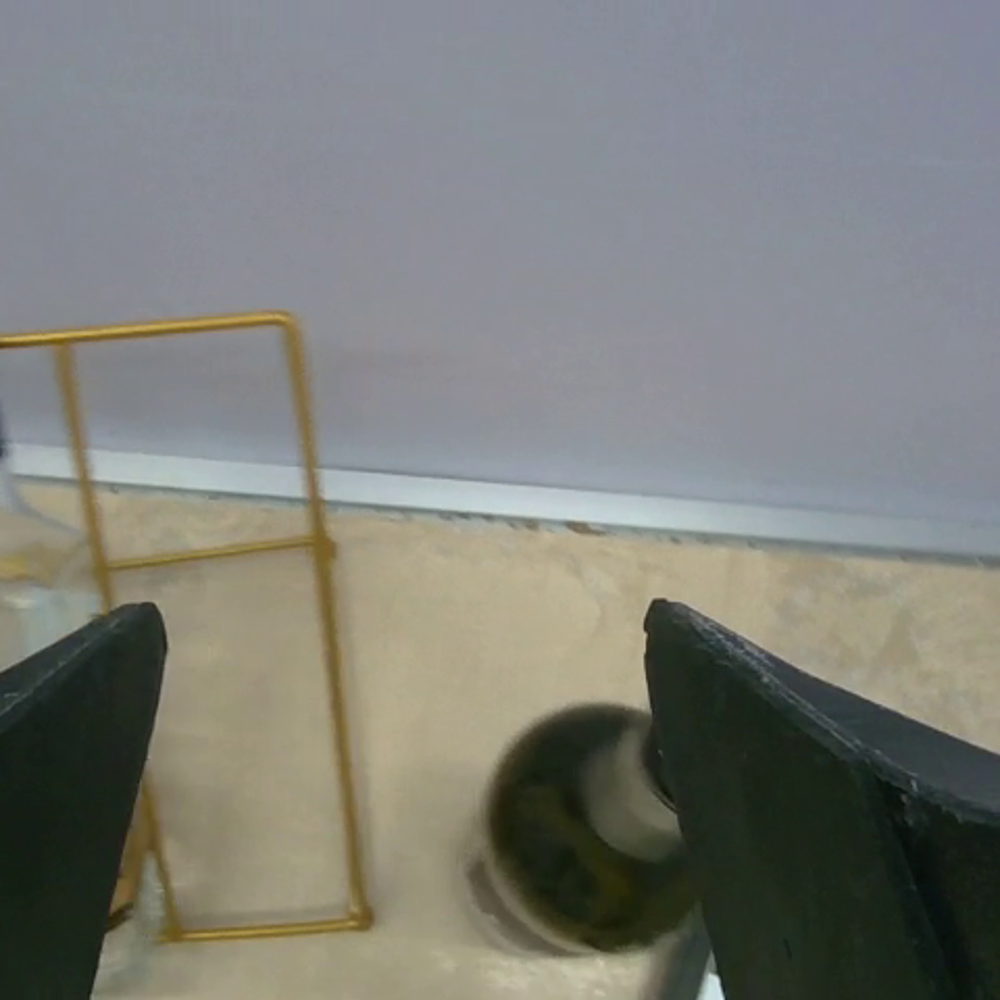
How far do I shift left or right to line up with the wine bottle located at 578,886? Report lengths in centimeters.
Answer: 5.0 cm right
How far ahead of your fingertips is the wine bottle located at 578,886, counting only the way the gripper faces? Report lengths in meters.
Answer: 0.016 m
